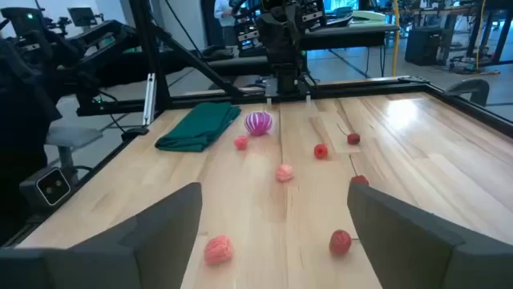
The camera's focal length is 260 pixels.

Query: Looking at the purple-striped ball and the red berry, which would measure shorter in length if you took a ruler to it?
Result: The red berry
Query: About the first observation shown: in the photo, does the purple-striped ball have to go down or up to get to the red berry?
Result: Down
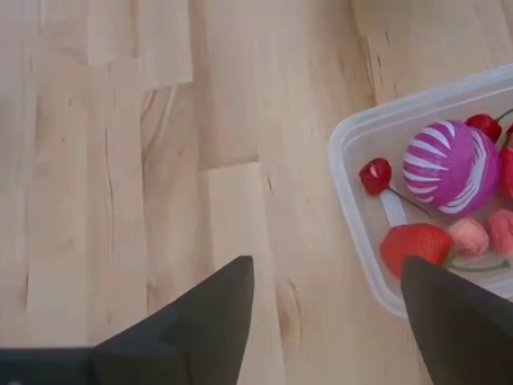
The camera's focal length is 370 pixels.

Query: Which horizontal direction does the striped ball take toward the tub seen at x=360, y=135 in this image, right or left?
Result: Left
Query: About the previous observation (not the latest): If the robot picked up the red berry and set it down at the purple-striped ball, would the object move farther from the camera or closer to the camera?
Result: Farther
